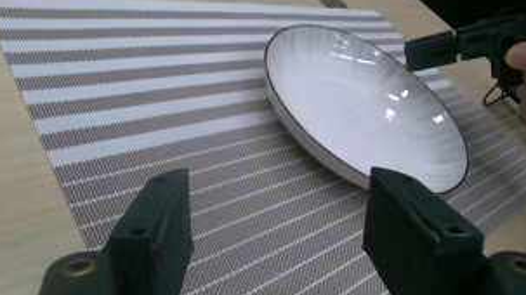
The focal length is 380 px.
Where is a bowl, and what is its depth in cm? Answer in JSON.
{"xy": [358, 110], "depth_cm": 32.6}
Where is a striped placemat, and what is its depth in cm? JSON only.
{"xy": [136, 70], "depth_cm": 26.0}
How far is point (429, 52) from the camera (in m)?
0.32
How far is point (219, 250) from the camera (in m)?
0.20
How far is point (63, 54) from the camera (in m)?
0.24
